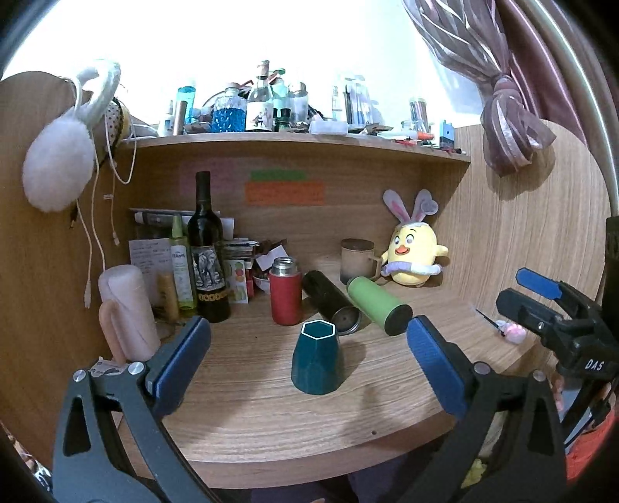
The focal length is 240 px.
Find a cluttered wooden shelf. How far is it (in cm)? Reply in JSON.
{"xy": [294, 137], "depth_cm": 36.7}
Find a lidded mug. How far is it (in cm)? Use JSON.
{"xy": [358, 261], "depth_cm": 60.0}
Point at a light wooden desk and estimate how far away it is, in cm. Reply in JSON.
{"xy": [294, 422], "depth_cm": 23.2}
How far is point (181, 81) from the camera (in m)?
0.460
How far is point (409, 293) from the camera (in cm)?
58.7
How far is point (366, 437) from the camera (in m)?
0.205
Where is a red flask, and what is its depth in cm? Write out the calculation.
Pixel: (285, 291)
Edges: (269, 291), (302, 290)
Apparent size = sqrt((302 - 269)^2 + (291 - 290)^2) = 33 px
Actual size: about 6.0 cm
Depth = focal length * actual size / apparent size = 240 * 6.0 / 33 = 43.6 cm
